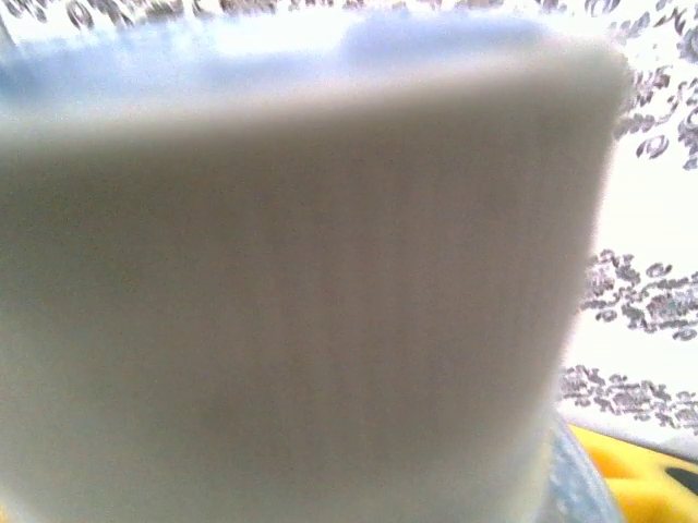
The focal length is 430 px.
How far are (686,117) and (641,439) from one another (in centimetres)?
38.2

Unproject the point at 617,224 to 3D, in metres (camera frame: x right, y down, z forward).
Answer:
(0.164, -0.024, 0.253)

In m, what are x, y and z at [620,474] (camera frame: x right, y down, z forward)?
(0.041, 0.031, 0.062)

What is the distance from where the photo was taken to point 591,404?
413 millimetres

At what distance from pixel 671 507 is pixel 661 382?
1.296 feet

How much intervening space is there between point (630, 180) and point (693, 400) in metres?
0.270

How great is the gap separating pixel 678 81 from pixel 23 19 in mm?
326

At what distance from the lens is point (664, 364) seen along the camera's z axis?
34.6 centimetres

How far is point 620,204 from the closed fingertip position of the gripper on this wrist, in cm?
22.7

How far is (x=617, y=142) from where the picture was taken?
0.704 feet

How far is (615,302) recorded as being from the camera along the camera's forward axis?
30.3 cm

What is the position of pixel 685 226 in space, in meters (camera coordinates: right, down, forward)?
(0.198, -0.022, 0.244)

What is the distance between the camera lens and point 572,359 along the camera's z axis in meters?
0.365

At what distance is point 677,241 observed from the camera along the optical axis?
9.96 inches

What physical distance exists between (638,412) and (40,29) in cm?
55.3

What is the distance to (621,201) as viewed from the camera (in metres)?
0.240

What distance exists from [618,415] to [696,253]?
0.232m

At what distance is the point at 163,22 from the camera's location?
8.34 inches

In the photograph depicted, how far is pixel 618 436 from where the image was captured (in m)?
0.447
